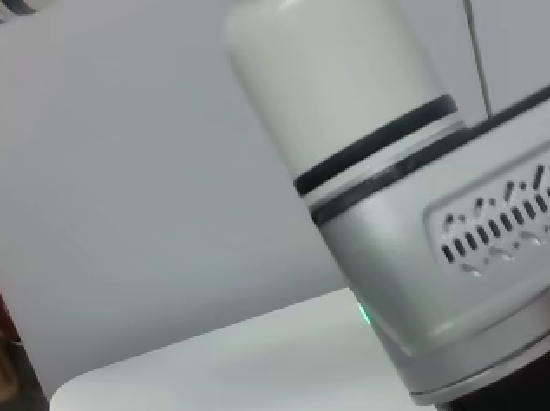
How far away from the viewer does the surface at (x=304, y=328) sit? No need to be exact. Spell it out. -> seventy-four centimetres
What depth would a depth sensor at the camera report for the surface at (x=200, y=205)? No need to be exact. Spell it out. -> seventy-eight centimetres
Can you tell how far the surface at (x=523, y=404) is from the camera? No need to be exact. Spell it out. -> thirty-two centimetres
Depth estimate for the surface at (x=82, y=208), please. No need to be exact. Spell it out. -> seventy-eight centimetres
